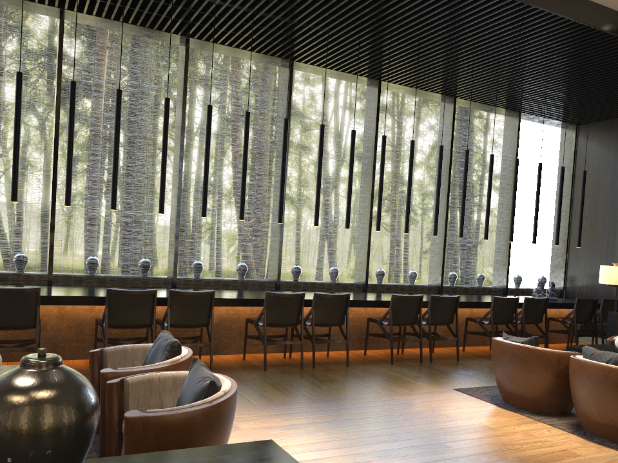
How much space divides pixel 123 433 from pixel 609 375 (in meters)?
3.36

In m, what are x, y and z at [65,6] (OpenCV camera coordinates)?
(-2.84, -2.61, 6.84)

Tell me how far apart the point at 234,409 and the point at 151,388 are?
581mm

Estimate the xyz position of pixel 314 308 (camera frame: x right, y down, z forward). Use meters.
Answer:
(0.06, 0.86, 6.28)

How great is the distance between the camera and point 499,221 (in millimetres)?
10488

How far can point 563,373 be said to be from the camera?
4735 mm

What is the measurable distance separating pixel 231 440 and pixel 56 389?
2.51 metres

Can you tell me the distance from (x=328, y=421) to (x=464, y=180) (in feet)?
16.2

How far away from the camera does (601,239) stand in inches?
405

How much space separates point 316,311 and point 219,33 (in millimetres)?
3758

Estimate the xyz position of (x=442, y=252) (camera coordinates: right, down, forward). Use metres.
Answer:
(2.24, 0.35, 9.56)

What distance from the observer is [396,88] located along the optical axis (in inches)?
365

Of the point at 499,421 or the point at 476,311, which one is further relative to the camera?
the point at 476,311

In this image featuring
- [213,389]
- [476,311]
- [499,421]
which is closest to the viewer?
[213,389]

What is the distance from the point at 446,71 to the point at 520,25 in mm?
1578

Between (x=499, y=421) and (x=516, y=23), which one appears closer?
(x=499, y=421)

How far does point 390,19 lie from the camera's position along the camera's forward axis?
666cm

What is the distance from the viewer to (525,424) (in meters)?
4.52

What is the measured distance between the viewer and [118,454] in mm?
3002

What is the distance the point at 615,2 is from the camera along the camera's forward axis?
634cm

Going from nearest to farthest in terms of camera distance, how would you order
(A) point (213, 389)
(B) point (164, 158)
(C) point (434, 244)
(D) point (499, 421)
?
1. (A) point (213, 389)
2. (D) point (499, 421)
3. (B) point (164, 158)
4. (C) point (434, 244)

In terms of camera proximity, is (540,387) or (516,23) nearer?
(540,387)

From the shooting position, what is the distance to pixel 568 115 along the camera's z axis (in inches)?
406
